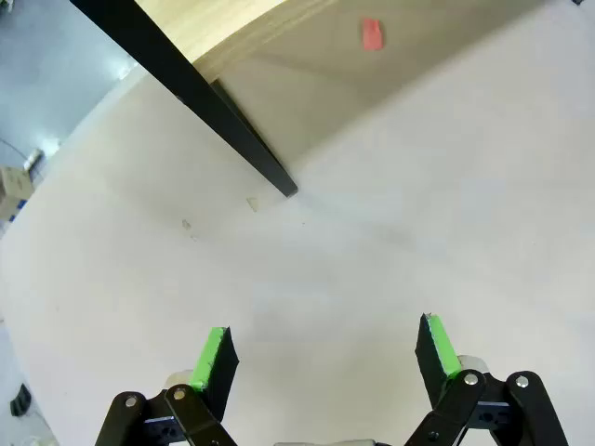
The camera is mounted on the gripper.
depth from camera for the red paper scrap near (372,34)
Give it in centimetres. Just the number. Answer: 26.3
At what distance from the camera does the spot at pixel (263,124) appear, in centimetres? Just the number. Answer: 26.8
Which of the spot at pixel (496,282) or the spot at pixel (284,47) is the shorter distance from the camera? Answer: spot at pixel (496,282)
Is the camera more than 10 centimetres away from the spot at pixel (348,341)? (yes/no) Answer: yes
